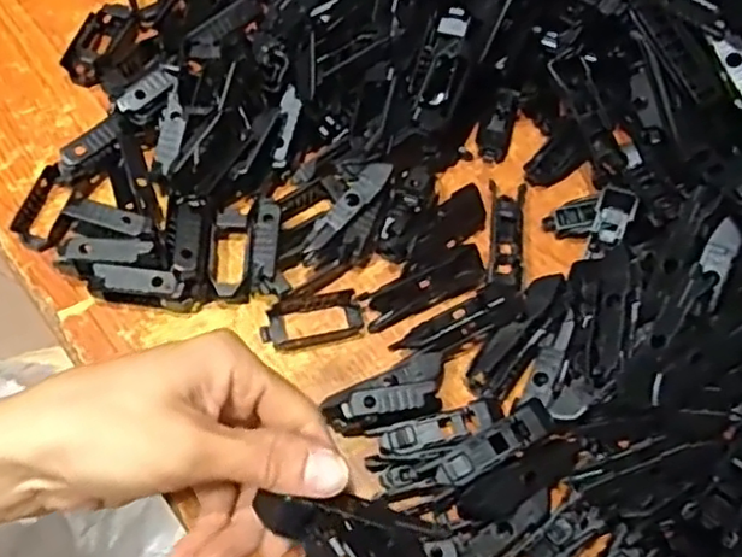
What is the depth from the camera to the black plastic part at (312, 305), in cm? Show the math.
Edge pixels: (260, 330), (362, 310)
True size parallel to the image plane ≈ 5.3 cm
Size in pixels = sqrt((362 - 260)^2 + (330 - 310)^2) = 104 px
Focal length ≈ 740 px
Depth = focal length * true size / size in pixels = 740 * 5.3 / 104 = 37.7 cm
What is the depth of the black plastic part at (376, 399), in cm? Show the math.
Edge pixels: (326, 420), (445, 359)
True size parallel to the image plane ≈ 6.4 cm
Size in pixels = sqrt((445 - 326)^2 + (420 - 359)^2) = 134 px
Depth = focal length * true size / size in pixels = 740 * 6.4 / 134 = 35.3 cm
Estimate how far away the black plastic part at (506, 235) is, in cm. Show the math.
Edge pixels: (521, 184), (517, 290)
True size parallel to the image plane ≈ 5.7 cm
Size in pixels = sqrt((521 - 517)^2 + (290 - 184)^2) = 106 px
Depth = focal length * true size / size in pixels = 740 * 5.7 / 106 = 39.8 cm
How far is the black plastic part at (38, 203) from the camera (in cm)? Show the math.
Edge pixels: (57, 163), (15, 233)
True size parallel to the image plane ≈ 4.3 cm
Size in pixels = sqrt((57 - 15)^2 + (233 - 163)^2) = 82 px
Depth = focal length * true size / size in pixels = 740 * 4.3 / 82 = 38.8 cm
